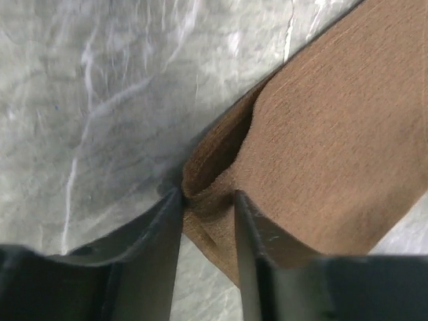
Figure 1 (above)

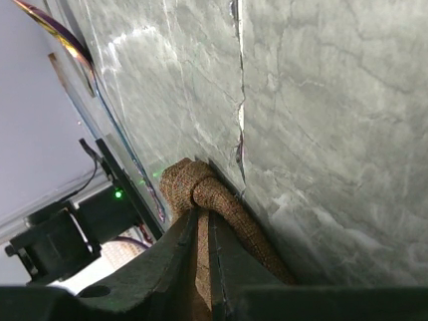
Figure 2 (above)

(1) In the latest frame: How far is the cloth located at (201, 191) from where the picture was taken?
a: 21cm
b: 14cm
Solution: b
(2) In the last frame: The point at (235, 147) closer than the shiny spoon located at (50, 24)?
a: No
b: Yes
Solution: b
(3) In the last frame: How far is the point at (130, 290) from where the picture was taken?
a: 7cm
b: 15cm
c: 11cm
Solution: a
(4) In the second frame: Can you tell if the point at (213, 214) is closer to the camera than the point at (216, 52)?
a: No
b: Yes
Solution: a
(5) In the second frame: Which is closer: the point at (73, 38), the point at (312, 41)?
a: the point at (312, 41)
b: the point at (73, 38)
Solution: a
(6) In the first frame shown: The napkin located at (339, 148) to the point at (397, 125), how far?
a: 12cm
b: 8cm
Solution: b
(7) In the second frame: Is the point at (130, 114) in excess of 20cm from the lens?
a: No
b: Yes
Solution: b
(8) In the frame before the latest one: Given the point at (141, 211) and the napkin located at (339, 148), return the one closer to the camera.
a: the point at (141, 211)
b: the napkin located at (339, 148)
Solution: a
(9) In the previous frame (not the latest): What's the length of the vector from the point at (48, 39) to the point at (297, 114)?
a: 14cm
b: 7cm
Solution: a
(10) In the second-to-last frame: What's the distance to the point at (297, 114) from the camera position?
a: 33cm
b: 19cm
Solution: b
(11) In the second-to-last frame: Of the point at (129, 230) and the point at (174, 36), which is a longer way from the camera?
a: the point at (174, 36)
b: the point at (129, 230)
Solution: a
